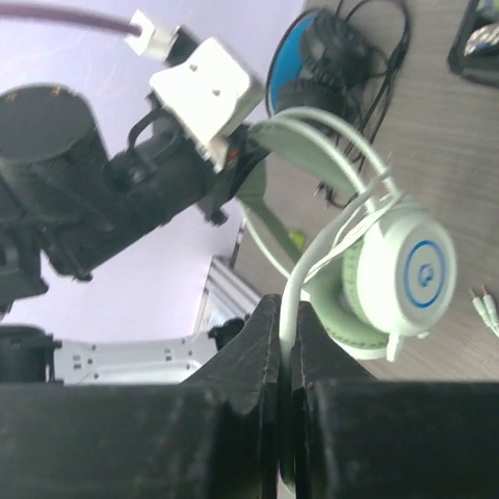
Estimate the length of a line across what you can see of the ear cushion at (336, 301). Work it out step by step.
Real size: about 7.4 cm
Endpoints: (319, 272), (366, 349)
Apparent size = sqrt((366 - 319)^2 + (349 - 272)^2) = 90 px
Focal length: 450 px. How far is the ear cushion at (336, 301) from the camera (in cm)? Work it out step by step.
Distance from the camera = focal length * real size / apparent size = 450 * 7.4 / 90 = 37.0 cm
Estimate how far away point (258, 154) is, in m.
0.385
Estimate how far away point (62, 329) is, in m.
0.815
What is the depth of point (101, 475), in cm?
3.1
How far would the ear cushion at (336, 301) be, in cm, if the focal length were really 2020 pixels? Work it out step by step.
Distance from the camera = focal length * real size / apparent size = 2020 * 7.4 / 90 = 166.1 cm
